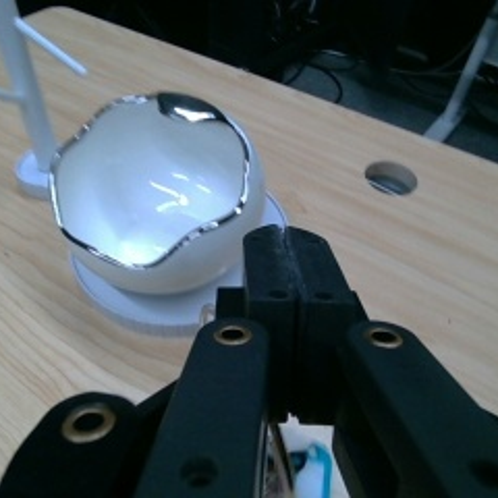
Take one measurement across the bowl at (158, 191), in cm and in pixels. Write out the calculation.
Real size ≈ 13.3 cm
Edges: (50, 194), (264, 194)
Apparent size = 264 − 50 = 214 px
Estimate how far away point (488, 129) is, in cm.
163.1
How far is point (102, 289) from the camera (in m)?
0.312
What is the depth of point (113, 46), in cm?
57.0
